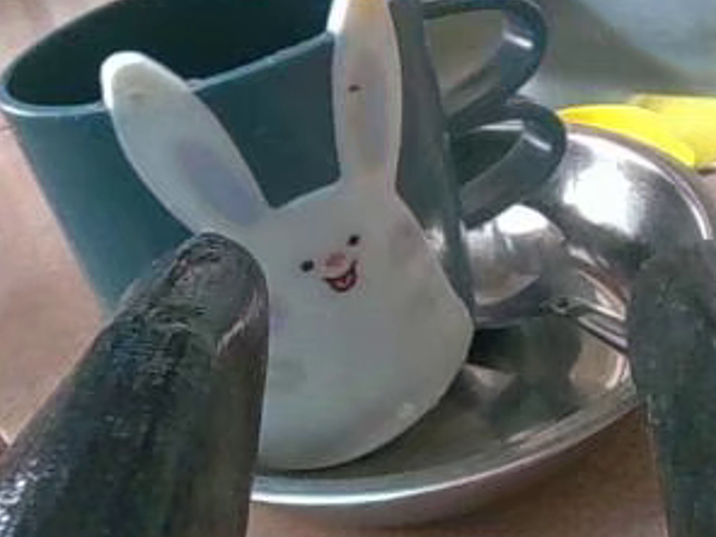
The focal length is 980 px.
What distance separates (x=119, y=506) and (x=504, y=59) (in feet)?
0.568

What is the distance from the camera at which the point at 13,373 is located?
0.278 m

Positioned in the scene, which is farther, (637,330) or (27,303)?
(27,303)

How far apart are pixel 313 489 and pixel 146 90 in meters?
0.071

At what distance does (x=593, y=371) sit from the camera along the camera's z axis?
0.218 meters

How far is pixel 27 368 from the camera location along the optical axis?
0.278m

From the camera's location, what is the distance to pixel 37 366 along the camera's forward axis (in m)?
0.278

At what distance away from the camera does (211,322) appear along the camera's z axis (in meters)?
0.083

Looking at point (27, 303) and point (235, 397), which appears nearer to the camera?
point (235, 397)

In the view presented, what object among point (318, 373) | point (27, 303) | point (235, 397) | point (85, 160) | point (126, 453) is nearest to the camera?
point (126, 453)

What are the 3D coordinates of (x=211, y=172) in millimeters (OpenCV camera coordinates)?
(-23, -15, 157)

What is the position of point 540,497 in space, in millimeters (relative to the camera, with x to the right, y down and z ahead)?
(36, 45, 193)

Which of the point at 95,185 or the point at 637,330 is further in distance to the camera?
the point at 95,185

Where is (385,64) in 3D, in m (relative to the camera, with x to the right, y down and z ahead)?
(0.005, -0.034, 0.162)

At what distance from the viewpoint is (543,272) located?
23.4 cm

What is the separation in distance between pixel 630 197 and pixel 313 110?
4.15 inches

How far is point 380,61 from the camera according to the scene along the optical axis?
0.161m

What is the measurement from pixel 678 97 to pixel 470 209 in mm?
414

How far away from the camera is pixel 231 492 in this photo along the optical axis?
0.083 metres

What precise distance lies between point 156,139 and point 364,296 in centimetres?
4.8

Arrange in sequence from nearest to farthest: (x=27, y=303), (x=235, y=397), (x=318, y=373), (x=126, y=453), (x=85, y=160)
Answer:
1. (x=126, y=453)
2. (x=235, y=397)
3. (x=85, y=160)
4. (x=318, y=373)
5. (x=27, y=303)

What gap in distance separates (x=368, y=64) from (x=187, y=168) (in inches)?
1.34

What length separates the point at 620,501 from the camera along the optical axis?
0.610ft
